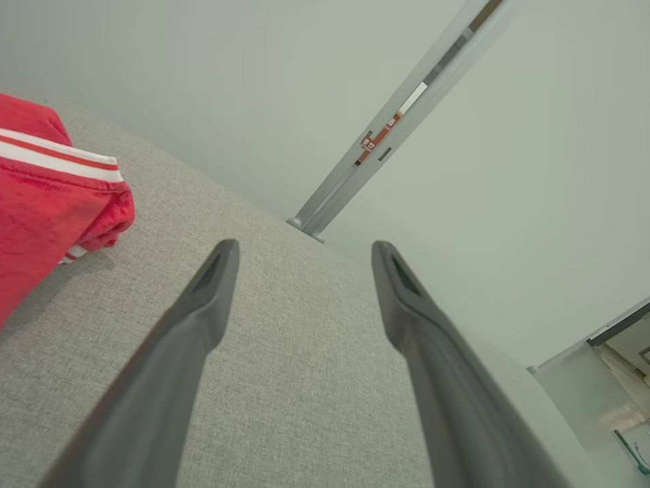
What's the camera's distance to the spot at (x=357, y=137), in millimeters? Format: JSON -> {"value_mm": 692}
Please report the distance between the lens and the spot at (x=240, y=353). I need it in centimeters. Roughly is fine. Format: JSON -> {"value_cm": 25}
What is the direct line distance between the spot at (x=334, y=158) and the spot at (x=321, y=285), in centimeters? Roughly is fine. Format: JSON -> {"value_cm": 40}
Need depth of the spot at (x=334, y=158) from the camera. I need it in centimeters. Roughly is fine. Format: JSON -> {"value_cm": 71}
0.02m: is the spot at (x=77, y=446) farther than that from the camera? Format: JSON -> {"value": true}
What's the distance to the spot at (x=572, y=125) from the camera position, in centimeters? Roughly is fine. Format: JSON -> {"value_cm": 71}
